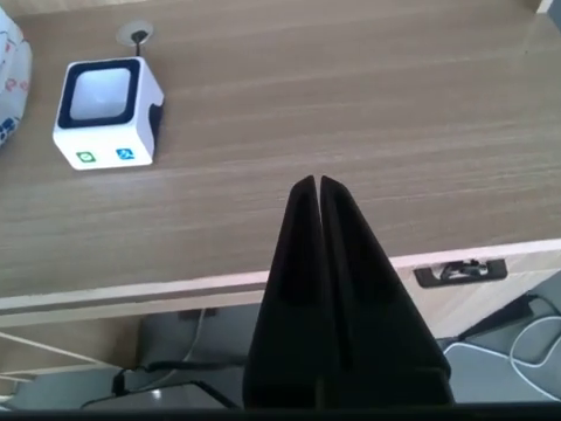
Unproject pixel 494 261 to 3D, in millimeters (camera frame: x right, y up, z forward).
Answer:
(222, -53, 393)

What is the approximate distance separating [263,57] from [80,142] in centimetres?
24.0

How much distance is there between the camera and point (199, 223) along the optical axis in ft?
1.215

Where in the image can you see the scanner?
[106,111]

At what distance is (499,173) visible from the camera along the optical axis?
1.238 feet

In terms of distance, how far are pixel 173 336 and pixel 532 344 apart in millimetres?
884

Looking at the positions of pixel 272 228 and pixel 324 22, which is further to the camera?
pixel 324 22

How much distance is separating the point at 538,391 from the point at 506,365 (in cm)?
7.8

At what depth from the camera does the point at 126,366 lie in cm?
94.0

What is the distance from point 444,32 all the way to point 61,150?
1.566 feet

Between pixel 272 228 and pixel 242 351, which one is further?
pixel 242 351

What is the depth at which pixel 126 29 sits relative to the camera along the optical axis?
1.738ft

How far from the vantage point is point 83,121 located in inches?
15.06

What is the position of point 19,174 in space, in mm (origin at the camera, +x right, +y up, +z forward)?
(-284, 39, 416)

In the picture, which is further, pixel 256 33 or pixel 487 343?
pixel 487 343

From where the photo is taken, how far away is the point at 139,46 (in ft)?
1.679

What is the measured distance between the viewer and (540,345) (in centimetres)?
91.0

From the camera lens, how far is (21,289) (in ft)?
1.149
